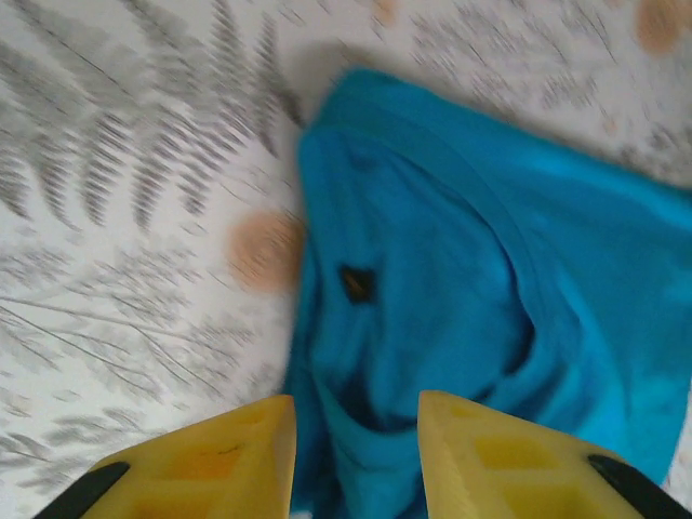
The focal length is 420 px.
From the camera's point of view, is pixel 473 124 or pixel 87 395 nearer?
pixel 87 395

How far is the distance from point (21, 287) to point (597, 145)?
320 millimetres

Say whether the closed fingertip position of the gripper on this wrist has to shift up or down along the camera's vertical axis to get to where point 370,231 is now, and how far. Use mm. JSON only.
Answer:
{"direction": "up", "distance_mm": 47}

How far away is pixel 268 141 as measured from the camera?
19.5cm

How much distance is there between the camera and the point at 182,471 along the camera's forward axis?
6.9cm

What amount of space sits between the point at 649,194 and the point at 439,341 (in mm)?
174

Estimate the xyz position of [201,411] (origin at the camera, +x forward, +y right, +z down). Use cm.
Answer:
(20.2, -7.1, 7.3)

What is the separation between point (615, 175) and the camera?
251mm

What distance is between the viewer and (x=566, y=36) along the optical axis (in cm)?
24.6

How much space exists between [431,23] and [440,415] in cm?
20.5

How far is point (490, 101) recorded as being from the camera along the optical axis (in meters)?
0.234

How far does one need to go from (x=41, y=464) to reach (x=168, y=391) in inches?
2.28

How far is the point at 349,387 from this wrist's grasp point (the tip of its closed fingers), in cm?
10.9

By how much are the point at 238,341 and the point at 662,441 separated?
311mm

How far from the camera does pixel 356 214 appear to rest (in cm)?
19.2

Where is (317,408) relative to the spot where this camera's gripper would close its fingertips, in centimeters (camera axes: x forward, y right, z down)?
(10.8, -1.7, 3.7)

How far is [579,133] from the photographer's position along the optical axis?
0.261m

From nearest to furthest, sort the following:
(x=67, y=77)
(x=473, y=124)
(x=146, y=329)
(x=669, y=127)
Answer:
(x=67, y=77)
(x=146, y=329)
(x=473, y=124)
(x=669, y=127)

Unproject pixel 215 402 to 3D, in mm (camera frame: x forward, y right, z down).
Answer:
(204, -65, 69)

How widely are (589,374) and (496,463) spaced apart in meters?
0.206

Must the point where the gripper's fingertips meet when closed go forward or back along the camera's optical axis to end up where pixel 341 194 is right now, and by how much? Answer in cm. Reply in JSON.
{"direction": "forward", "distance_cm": 9.6}

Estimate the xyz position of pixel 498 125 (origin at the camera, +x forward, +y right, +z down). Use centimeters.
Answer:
(21.7, 7.7, -6.9)

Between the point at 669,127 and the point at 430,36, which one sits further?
the point at 669,127

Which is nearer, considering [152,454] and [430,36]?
[152,454]

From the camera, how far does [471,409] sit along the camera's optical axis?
0.081 metres

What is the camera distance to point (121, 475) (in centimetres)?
6.1

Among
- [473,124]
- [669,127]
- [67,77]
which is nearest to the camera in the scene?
[67,77]
